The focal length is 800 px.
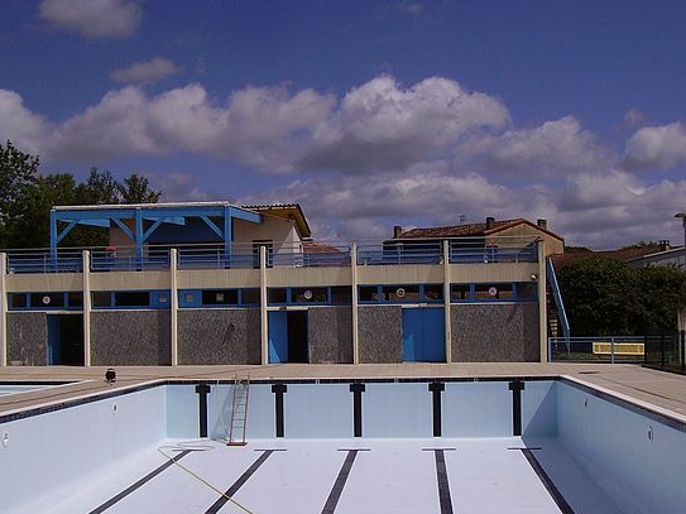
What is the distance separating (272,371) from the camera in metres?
20.7

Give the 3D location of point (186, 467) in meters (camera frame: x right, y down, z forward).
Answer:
(-2.83, 3.81, 14.35)

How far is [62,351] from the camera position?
27.1m

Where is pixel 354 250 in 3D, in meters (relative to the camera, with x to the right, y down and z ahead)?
(0.36, -0.19, 25.12)

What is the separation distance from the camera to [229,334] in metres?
25.4

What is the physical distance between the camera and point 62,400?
42.8ft

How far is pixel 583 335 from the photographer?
116 feet

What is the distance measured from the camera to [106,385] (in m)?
16.3

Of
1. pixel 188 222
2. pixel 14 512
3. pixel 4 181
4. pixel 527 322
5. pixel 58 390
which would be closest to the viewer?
pixel 14 512

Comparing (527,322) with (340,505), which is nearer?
(340,505)

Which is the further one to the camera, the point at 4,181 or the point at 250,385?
the point at 4,181

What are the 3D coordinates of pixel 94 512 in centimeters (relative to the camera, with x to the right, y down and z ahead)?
(-362, 371, 1152)

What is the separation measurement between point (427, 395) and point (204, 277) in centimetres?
1084

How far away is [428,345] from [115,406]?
12.3 meters

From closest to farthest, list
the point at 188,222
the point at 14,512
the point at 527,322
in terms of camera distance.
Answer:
the point at 14,512
the point at 527,322
the point at 188,222

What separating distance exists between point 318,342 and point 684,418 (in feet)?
53.4

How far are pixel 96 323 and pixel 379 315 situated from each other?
30.3 feet

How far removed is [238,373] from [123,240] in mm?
13732

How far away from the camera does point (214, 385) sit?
1766 cm

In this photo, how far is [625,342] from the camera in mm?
24393

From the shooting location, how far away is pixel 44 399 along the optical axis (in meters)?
13.7

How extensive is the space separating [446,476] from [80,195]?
47.1 meters

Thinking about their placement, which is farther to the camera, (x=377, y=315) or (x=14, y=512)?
(x=377, y=315)
